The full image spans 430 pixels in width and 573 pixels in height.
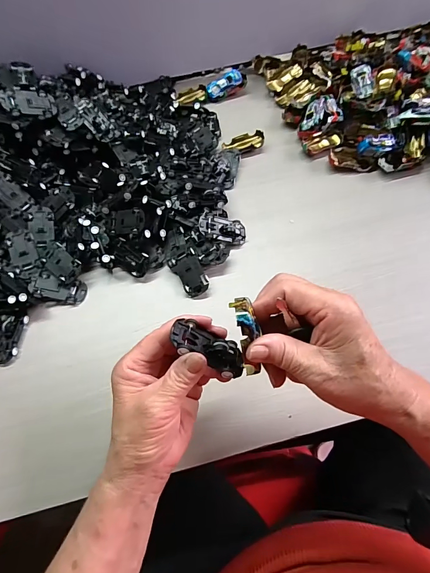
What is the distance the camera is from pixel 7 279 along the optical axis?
0.395 m

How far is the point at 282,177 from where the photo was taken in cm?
47.9

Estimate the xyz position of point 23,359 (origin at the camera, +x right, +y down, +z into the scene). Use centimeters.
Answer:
(-21.8, 8.3, 38.2)

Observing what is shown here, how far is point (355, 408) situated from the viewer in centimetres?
22.0

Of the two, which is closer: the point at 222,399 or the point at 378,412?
the point at 378,412

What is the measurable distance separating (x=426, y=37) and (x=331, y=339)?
0.646m

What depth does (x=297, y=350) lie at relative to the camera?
22.7 centimetres

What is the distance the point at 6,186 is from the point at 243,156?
1.049ft

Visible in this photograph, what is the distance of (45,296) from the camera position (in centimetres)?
40.1

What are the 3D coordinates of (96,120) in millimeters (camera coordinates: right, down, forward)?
(-160, -223, 454)

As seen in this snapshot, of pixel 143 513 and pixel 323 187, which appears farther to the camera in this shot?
pixel 323 187

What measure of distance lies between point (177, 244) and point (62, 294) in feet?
0.499

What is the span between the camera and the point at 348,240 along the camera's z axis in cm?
43.1

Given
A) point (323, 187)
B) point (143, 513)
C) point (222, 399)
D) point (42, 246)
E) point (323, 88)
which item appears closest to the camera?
point (143, 513)

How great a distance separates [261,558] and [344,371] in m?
0.240

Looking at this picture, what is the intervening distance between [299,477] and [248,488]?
3.26 inches

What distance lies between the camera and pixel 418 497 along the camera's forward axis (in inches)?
10.49

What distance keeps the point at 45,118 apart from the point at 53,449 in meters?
0.405

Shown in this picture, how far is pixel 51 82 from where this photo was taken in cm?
45.9

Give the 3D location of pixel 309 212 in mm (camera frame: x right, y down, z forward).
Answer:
(127, -99, 452)

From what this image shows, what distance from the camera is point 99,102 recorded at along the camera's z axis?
1.626 ft

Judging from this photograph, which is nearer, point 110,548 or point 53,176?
point 110,548

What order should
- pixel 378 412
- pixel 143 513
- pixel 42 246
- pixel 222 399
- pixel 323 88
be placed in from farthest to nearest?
1. pixel 323 88
2. pixel 42 246
3. pixel 222 399
4. pixel 143 513
5. pixel 378 412
